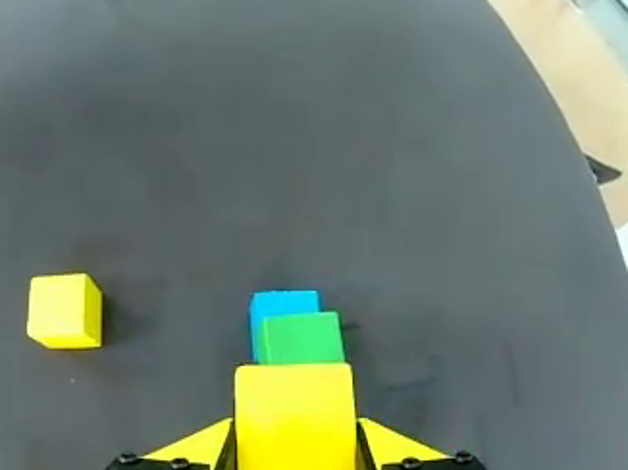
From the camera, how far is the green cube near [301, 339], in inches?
5.9
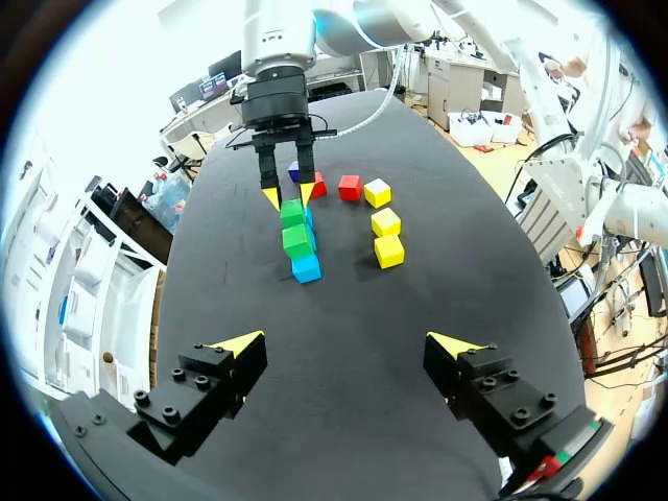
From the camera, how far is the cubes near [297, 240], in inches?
10.3
